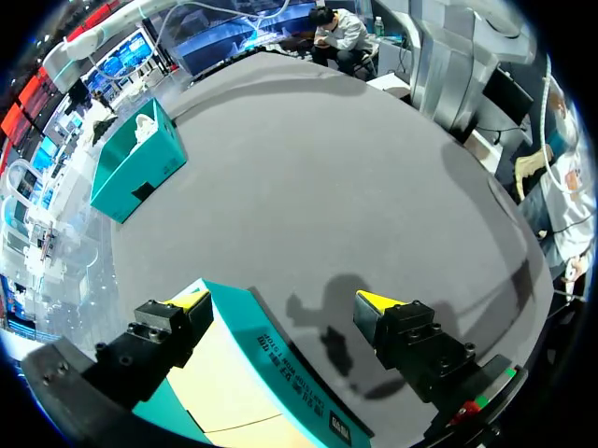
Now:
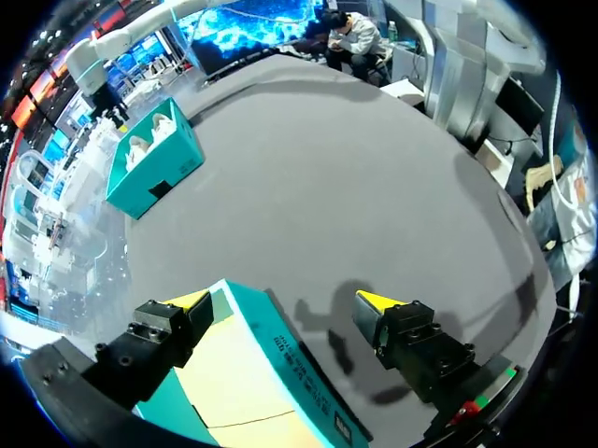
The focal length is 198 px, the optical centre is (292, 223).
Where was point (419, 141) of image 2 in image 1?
[405, 132]
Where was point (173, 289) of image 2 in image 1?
[159, 292]
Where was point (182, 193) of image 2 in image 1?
[166, 194]
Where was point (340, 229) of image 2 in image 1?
[325, 223]
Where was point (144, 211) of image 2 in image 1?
[128, 214]
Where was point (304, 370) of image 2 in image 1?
[292, 370]
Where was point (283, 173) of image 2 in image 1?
[266, 168]
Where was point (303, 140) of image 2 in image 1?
[286, 135]
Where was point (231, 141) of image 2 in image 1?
[213, 139]
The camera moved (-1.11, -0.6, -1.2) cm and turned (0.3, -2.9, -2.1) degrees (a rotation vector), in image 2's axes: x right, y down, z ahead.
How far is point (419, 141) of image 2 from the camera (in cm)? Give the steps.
Match in image 1: (405, 132)
Lens distortion: too large to triangulate
Depth ≈ 39.0 cm
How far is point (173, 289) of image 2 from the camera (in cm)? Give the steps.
Match in image 1: (159, 292)
Lens distortion: too large to triangulate
Depth ≈ 36.8 cm
